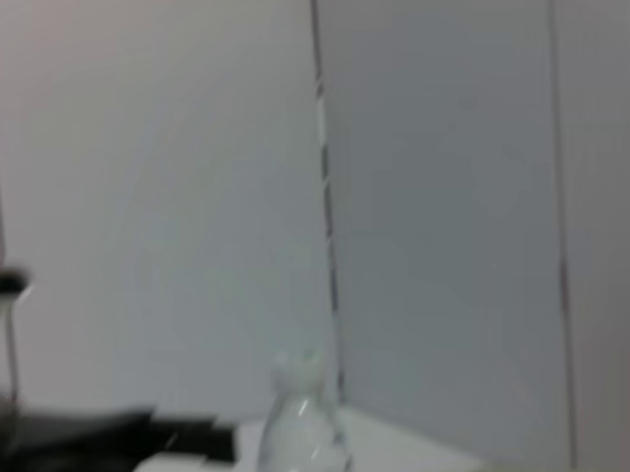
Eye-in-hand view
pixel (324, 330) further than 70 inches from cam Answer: No
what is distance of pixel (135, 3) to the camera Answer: Approximately 35.3 inches
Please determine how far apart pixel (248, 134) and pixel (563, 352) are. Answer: Approximately 19.0 inches
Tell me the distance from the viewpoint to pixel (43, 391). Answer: Approximately 34.4 inches
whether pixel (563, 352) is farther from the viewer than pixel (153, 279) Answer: No
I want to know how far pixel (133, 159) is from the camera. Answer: Approximately 35.6 inches
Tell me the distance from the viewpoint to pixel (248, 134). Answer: Approximately 38.1 inches
